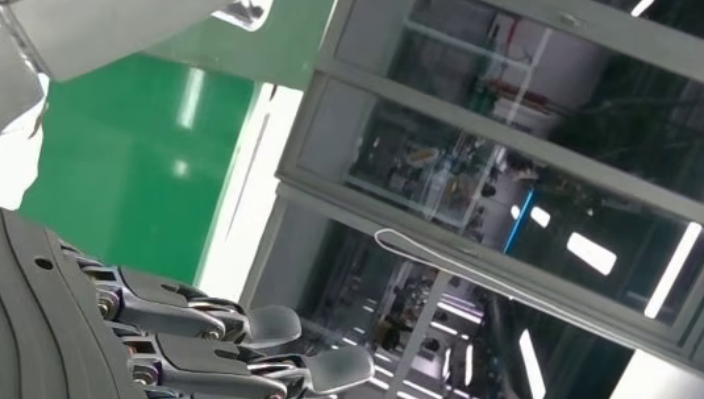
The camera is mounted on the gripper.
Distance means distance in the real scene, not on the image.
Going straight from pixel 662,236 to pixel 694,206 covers 0.2 meters.
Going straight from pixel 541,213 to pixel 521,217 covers 0.1 meters.
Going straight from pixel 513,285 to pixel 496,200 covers 0.4 meters.
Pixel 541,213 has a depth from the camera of 2.8 meters.
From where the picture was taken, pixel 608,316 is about 2.6 meters away.
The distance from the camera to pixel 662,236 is 2.7 meters.
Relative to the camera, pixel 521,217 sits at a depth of 2.9 meters.
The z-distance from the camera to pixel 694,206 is 2.6 meters.
